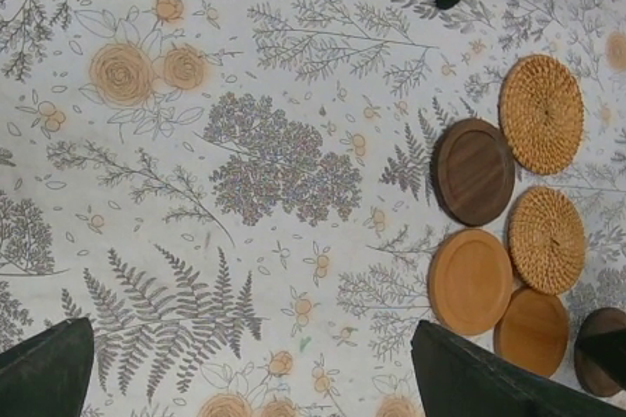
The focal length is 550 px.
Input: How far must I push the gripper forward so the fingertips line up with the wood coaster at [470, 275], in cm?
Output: 21.0
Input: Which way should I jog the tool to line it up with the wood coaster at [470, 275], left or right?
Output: right
